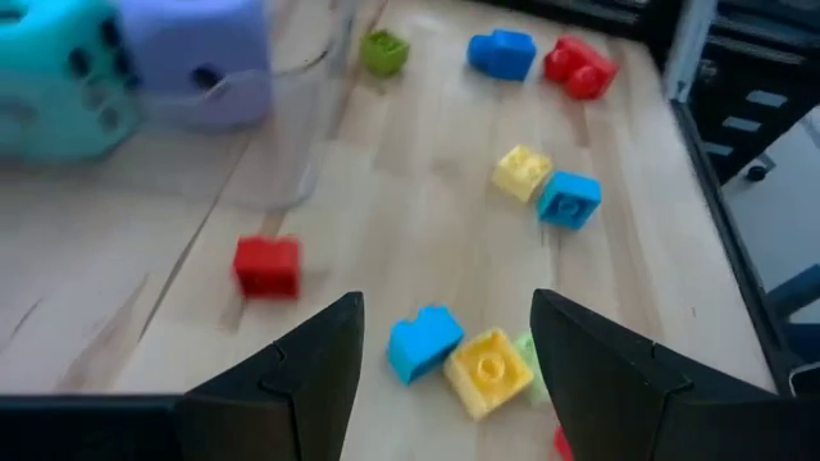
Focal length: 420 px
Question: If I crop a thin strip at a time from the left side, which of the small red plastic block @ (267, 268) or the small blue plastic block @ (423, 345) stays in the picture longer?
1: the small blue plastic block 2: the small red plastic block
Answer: 1: the small blue plastic block

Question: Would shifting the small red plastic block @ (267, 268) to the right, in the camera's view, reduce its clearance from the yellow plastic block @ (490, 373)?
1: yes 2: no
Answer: 1: yes

